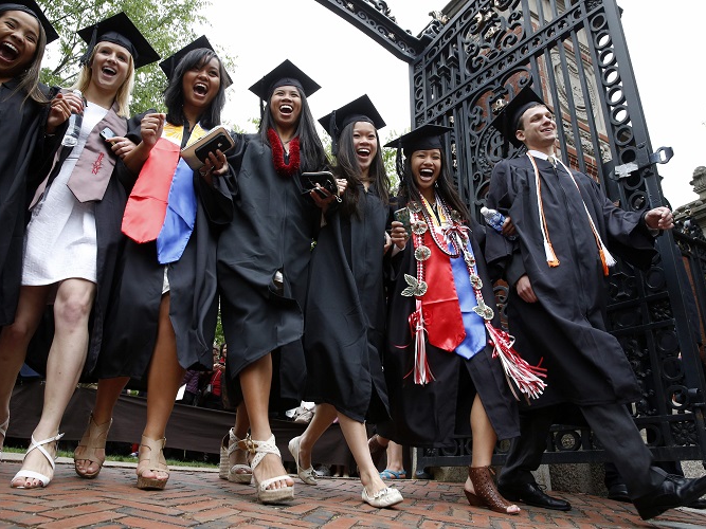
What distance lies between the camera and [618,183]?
14.2 feet

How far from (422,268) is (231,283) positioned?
132cm

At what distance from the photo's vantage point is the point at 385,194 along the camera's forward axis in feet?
12.8

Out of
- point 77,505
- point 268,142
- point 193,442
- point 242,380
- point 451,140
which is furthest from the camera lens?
point 193,442

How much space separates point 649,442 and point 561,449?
57cm

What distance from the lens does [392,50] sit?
672cm

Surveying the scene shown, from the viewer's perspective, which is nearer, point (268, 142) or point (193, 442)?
point (268, 142)

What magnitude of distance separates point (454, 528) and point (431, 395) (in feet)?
3.43

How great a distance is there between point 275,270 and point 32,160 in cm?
141

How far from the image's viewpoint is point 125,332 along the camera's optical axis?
113 inches

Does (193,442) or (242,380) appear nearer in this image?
(242,380)

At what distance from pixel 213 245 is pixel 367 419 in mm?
1361

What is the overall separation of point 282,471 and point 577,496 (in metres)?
2.75

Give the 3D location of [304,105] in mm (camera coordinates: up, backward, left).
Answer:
(1007, -3665, 309)

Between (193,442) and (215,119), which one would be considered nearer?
(215,119)

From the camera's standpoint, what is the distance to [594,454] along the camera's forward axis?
3.93m

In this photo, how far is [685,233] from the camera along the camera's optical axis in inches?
279

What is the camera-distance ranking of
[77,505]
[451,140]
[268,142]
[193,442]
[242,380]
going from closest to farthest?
[77,505], [242,380], [268,142], [451,140], [193,442]

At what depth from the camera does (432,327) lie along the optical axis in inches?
141

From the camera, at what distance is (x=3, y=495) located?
2196 millimetres

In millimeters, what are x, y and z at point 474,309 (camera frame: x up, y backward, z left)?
(-281, -3637, -759)

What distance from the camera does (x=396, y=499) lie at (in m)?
2.85

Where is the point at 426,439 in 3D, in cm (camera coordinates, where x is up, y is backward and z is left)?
(-103, -340, -43)
